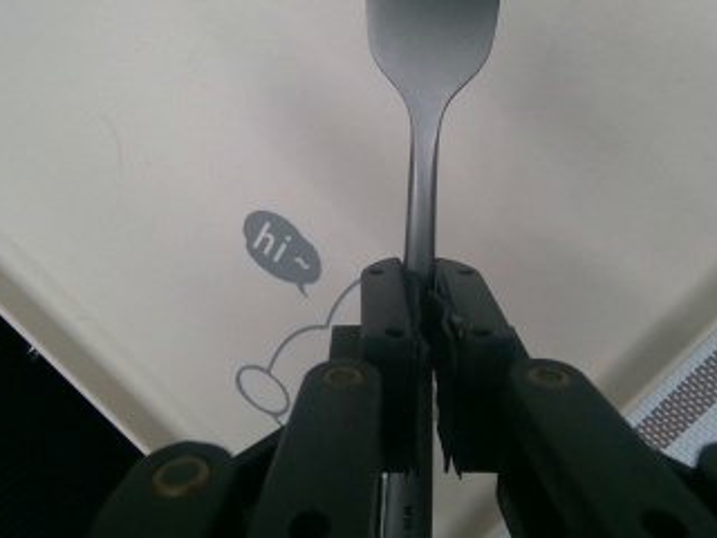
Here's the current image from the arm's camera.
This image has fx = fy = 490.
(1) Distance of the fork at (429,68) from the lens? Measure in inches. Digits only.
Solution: 3.4
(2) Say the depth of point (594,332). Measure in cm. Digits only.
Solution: 15.2
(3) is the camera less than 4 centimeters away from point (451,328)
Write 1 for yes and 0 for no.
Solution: 0
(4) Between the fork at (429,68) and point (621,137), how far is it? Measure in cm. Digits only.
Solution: 9.0
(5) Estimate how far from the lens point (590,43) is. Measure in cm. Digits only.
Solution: 14.5
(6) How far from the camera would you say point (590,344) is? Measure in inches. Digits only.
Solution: 6.0
